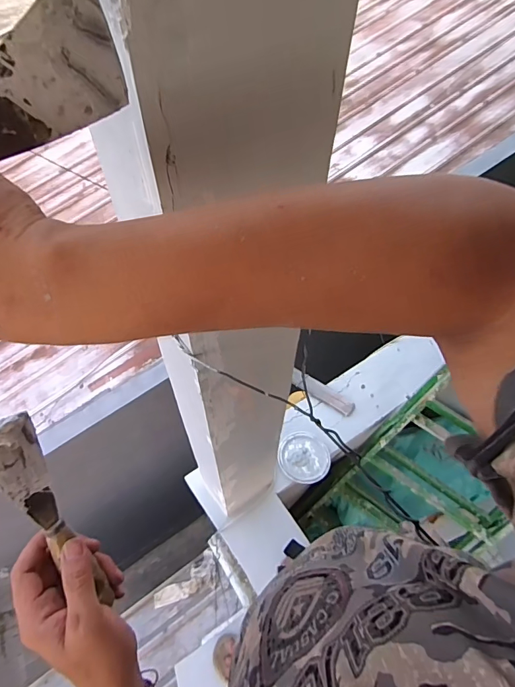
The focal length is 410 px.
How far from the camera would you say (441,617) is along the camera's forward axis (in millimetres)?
236

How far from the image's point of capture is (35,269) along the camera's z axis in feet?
0.492

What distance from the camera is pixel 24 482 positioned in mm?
299

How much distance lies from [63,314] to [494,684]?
0.800 feet

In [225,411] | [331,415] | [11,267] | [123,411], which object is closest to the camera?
[11,267]

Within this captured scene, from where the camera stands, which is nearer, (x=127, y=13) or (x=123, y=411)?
(x=127, y=13)

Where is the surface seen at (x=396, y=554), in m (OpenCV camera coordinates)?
(0.110, 0.169, 0.337)

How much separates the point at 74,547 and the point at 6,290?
0.791 feet

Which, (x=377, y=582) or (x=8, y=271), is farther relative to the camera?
(x=377, y=582)

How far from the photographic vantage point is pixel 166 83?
26.1 cm

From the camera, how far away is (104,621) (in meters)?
0.290

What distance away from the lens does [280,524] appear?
1362mm

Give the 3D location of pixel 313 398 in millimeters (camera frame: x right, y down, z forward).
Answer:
(207, 208, 1552)

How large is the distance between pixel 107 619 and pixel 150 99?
1.206 ft

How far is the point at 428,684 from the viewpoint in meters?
0.206

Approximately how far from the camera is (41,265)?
15.0cm

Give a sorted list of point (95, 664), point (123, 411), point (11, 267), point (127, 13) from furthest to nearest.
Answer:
point (123, 411) → point (95, 664) → point (127, 13) → point (11, 267)

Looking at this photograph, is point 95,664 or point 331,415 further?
point 331,415

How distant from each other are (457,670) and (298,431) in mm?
1291

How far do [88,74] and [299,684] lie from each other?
15.76 inches

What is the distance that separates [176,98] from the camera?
27.4 cm

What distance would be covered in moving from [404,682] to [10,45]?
369 millimetres

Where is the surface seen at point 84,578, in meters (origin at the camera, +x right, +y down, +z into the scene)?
(-0.131, 0.177, 0.298)
